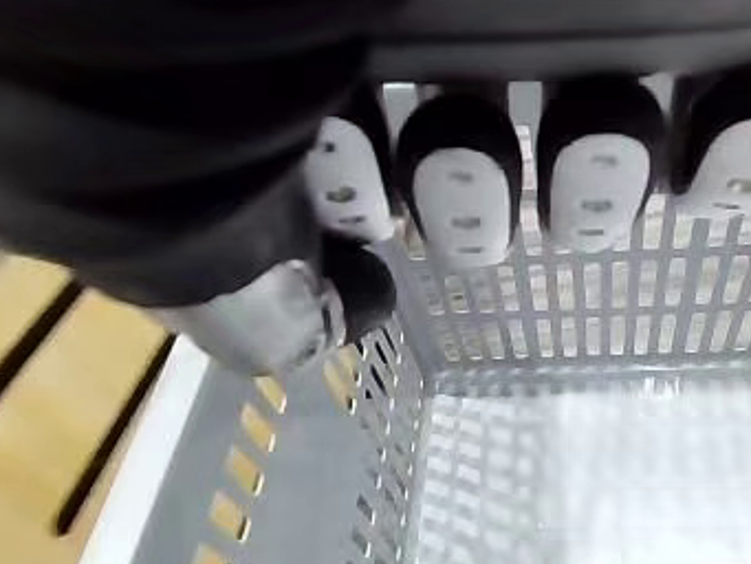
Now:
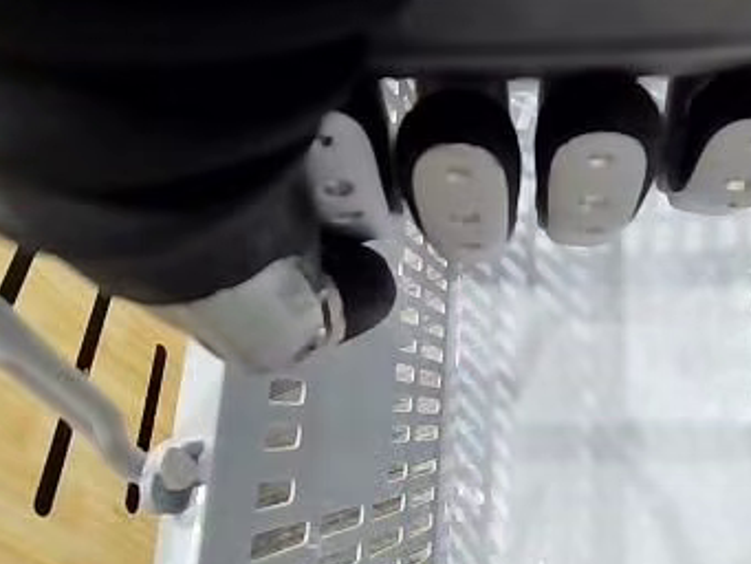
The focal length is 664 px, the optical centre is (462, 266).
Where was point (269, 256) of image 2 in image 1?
on the gripper
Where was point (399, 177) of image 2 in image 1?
on the gripper
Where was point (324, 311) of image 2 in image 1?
on the gripper
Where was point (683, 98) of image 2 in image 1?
on the gripper
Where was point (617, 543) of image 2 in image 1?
out of view
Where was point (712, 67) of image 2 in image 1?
on the gripper
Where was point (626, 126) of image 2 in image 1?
on the gripper
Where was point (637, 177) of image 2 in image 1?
on the gripper
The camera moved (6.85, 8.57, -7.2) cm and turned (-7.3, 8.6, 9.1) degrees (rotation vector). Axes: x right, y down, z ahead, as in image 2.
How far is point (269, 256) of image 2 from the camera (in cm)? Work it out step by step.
Match in image 1: it moves with the camera, so can't triangulate
Depth: about 7.8 cm
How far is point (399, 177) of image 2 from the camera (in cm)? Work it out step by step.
Match in image 1: it moves with the camera, so can't triangulate
Depth: about 8.6 cm
